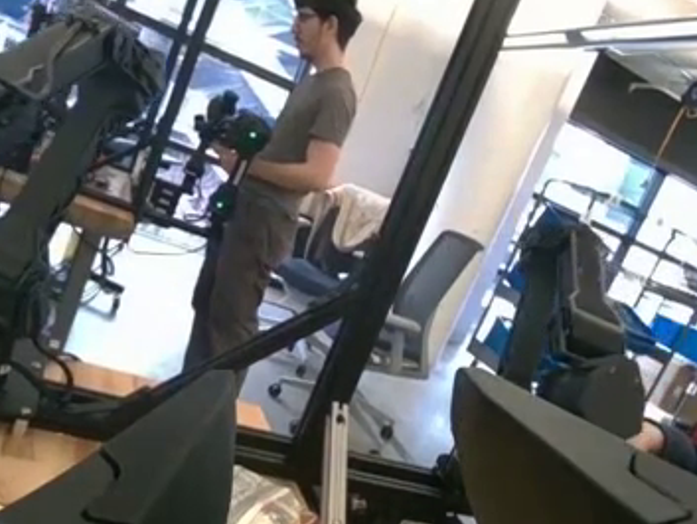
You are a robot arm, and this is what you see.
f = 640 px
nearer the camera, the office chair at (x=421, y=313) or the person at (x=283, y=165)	the person
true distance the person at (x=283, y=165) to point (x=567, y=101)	3.00 meters
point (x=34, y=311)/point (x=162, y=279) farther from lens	point (x=162, y=279)
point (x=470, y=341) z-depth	4.69 meters
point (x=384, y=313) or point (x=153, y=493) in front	point (x=153, y=493)
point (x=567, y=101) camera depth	4.52 meters
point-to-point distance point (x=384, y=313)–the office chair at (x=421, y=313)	2.37 meters
